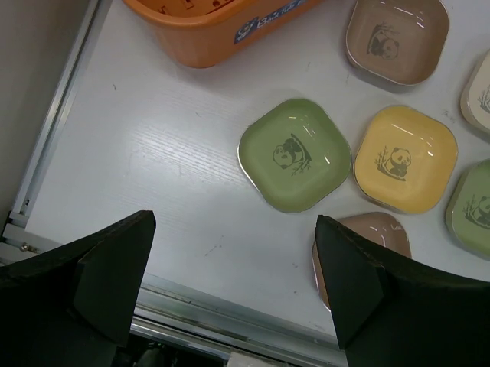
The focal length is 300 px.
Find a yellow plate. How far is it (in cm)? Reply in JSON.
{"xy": [407, 156], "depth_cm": 46.3}
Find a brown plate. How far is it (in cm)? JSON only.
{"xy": [395, 40], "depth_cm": 46.2}
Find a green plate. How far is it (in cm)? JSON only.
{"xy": [295, 157], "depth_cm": 45.2}
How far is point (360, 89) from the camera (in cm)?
46.0
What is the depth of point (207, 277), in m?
0.44
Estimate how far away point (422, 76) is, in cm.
44.9
